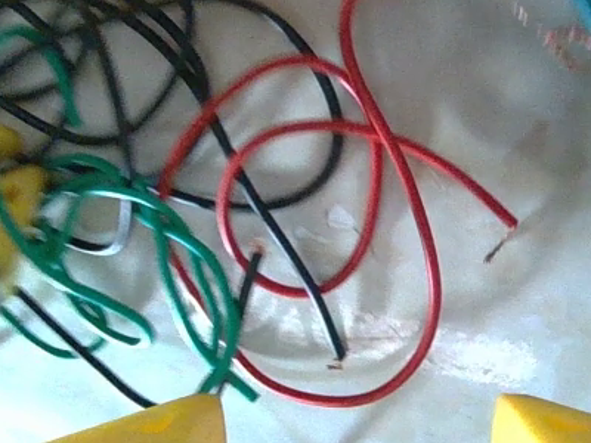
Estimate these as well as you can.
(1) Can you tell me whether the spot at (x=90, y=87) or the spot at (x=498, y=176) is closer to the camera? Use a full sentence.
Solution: Out of the spot at (x=90, y=87) and the spot at (x=498, y=176), closest to the camera is the spot at (x=498, y=176).
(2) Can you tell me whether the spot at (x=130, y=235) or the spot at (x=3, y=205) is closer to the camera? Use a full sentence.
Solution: Out of the spot at (x=130, y=235) and the spot at (x=3, y=205), closest to the camera is the spot at (x=3, y=205).
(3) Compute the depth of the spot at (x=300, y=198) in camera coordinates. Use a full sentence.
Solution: Looking through the camera, the spot at (x=300, y=198) is about 165 millimeters away.
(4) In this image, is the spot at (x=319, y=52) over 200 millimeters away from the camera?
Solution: no
